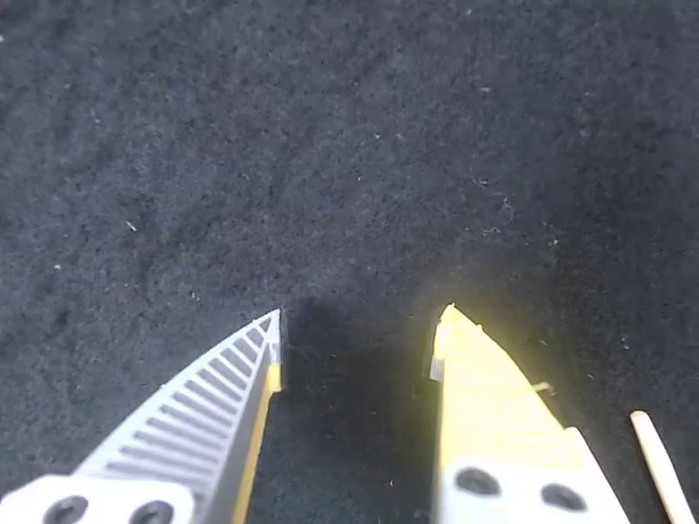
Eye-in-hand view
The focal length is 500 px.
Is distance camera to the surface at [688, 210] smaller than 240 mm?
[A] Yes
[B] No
A
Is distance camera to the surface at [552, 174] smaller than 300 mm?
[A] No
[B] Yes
B
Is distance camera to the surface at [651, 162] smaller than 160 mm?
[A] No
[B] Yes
B
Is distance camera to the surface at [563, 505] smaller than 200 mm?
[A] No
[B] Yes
B
